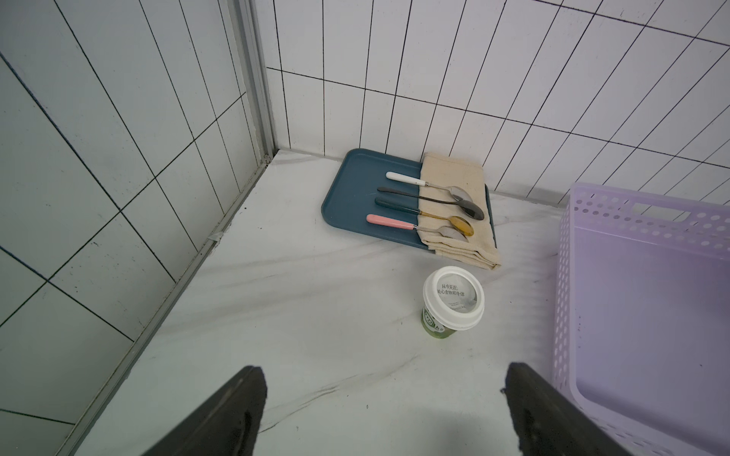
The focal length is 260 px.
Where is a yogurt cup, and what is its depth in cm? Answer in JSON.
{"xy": [452, 312], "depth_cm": 27.8}
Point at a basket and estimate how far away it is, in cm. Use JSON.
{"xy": [642, 352], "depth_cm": 33.4}
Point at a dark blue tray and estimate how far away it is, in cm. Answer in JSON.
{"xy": [348, 205], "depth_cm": 46.5}
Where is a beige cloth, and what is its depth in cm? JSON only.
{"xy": [445, 171], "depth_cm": 53.3}
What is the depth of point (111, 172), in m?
0.267
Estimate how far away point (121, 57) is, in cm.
25.8
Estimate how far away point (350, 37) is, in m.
0.431
